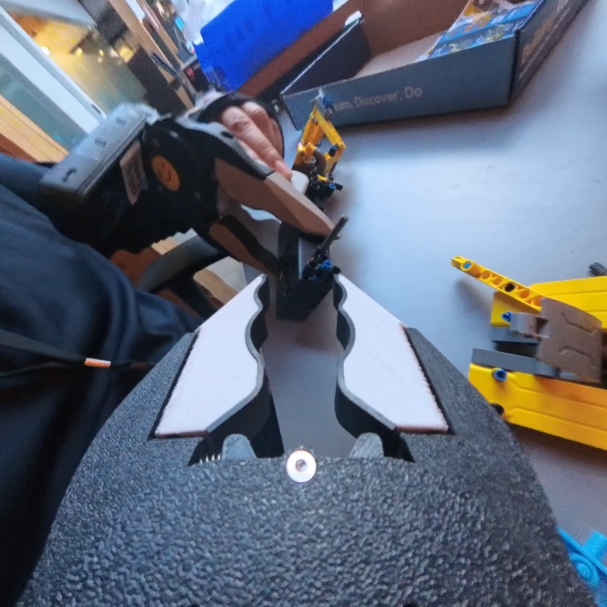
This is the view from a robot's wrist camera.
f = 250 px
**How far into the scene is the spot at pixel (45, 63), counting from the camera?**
around 334.5 centimeters

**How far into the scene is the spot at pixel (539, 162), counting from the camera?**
around 19.7 centimeters

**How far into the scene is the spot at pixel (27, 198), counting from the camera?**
around 26.6 centimeters

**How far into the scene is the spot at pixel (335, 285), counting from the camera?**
around 12.8 centimeters

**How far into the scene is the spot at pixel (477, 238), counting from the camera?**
around 18.9 centimeters

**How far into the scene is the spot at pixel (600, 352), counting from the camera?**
around 10.5 centimeters

